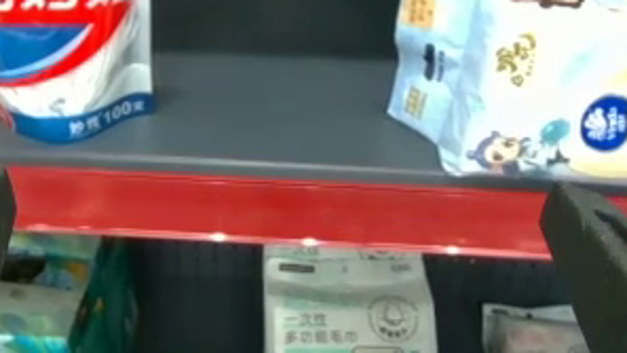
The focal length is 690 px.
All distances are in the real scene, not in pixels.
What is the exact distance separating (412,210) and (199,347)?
416 millimetres

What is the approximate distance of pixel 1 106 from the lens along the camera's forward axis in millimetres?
397

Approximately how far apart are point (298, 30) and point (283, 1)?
51 mm

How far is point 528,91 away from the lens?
1.189 feet

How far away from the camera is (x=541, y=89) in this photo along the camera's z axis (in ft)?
1.190

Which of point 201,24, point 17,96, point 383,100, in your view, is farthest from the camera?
point 201,24

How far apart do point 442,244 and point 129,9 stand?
216 millimetres

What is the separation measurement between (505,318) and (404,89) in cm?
43.8

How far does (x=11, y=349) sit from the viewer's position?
52.4 cm

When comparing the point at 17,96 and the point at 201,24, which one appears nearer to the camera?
the point at 17,96

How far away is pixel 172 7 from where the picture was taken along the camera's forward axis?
0.550 meters

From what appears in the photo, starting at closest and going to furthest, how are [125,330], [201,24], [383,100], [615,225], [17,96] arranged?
[615,225] < [17,96] < [383,100] < [201,24] < [125,330]

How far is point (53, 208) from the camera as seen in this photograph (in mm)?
384

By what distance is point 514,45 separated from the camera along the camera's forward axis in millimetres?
352

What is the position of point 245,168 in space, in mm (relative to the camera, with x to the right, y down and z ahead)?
(-39, -4, 391)

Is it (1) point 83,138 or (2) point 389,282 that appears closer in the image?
(1) point 83,138

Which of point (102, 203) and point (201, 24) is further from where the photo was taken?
point (201, 24)

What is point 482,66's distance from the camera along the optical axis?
36.6 cm

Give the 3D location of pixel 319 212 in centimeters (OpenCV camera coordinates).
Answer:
(0.3, 2.1, 39.5)

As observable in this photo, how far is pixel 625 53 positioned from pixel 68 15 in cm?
27.6

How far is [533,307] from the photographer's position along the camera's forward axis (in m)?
0.832

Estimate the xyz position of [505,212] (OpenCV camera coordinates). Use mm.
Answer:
(105, 21, 402)

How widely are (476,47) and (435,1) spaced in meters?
0.034
